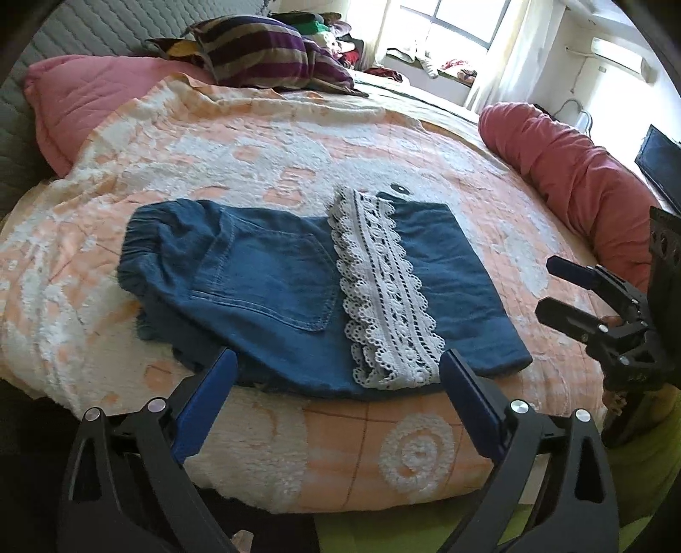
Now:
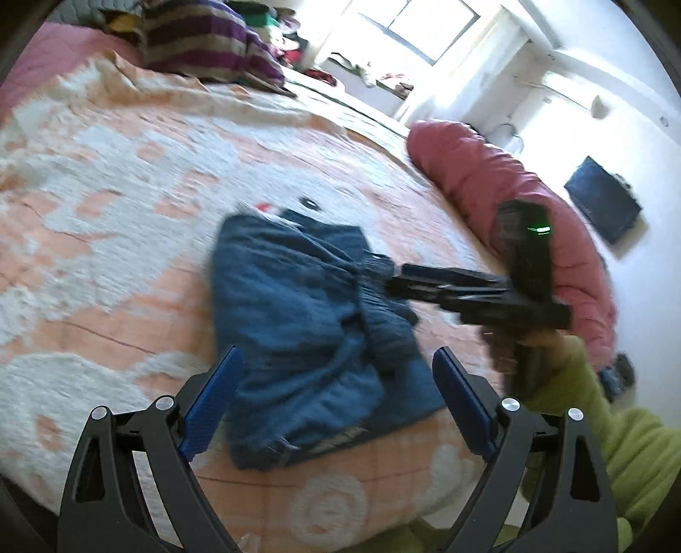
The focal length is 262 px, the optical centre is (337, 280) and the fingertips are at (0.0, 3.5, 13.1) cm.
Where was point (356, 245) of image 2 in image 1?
[445, 220]
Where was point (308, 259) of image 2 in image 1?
[404, 232]
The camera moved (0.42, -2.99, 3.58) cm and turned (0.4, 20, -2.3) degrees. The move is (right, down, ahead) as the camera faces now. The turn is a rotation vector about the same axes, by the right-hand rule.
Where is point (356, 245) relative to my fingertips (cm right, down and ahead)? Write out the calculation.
Match in image 1: (445, 220)
Lens distortion: too large to triangulate
Depth ≈ 29.3 cm
Right of the camera = (x − centre x) × depth ÷ focal length = (356 − 337) × 29.3 ÷ 262 = 2.1 cm
Down from the camera = (y − centre y) × depth ÷ focal length = (245 − 280) × 29.3 ÷ 262 = -3.9 cm
From the fingertips = (right, down, depth) − fingertips = (2.1, -3.9, 29.3) − (0.0, 3.5, 13.1) = (2.1, -7.4, 16.2) cm
Is that point where the fingertips would close? no
